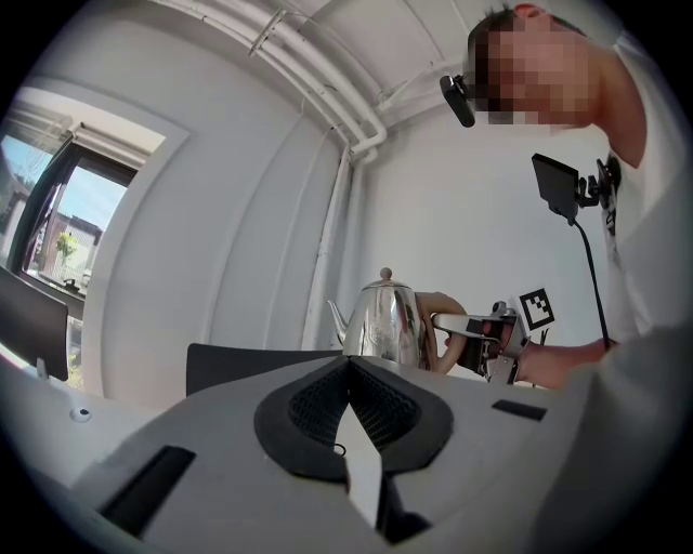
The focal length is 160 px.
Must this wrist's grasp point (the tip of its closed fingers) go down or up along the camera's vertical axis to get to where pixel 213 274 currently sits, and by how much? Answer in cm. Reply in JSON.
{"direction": "up", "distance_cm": 6.6}

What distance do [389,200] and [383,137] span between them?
590 mm

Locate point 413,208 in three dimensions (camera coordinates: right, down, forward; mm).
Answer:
(549, -581, 1265)

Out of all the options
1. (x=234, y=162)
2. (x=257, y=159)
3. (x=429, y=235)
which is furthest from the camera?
(x=429, y=235)

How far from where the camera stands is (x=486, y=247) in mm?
844

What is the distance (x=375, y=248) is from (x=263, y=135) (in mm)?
1195

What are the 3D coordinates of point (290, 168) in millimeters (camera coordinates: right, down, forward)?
(-389, -743, 959)

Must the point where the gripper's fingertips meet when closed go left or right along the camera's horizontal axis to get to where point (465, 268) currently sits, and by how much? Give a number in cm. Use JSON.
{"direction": "right", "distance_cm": 73.4}

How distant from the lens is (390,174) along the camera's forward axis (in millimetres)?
1533

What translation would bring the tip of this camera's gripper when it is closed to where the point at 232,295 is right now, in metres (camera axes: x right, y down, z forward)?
(-0.558, 0.037, 0.571)

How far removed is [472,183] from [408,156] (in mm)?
796

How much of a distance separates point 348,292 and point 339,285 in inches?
3.29

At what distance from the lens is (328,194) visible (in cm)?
122.6

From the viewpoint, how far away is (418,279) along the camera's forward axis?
3.573 ft

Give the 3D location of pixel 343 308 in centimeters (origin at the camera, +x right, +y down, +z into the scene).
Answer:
(-2.9, 22.2, 111.8)

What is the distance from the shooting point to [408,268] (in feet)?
3.80

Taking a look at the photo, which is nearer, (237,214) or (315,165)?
(237,214)

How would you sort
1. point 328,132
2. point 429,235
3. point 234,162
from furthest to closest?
1. point 328,132
2. point 429,235
3. point 234,162

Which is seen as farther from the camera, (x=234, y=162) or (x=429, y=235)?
(x=429, y=235)

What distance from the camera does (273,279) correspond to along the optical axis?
856 millimetres

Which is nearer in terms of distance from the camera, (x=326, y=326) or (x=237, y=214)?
(x=237, y=214)

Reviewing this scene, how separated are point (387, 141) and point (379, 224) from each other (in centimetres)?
134.0

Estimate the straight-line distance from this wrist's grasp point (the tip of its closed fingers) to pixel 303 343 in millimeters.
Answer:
922

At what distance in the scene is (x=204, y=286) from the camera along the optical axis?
582 millimetres

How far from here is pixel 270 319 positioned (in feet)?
2.69

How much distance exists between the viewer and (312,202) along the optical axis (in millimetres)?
1096

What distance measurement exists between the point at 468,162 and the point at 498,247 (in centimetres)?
81.2
